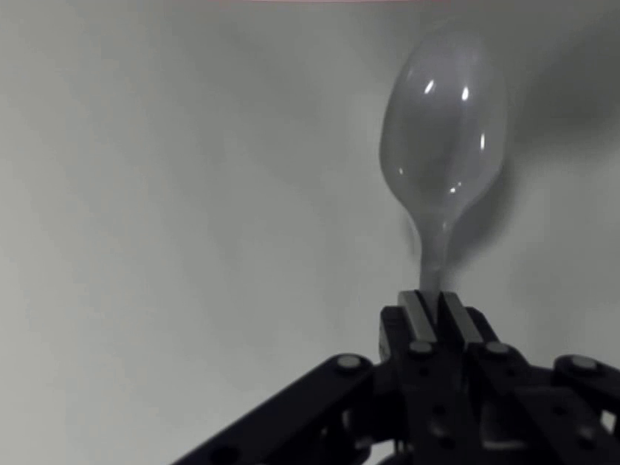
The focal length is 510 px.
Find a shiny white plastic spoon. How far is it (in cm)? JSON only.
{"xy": [443, 135], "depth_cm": 15.4}
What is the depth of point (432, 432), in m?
0.088
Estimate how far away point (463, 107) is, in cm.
15.1
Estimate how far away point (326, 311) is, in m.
0.194
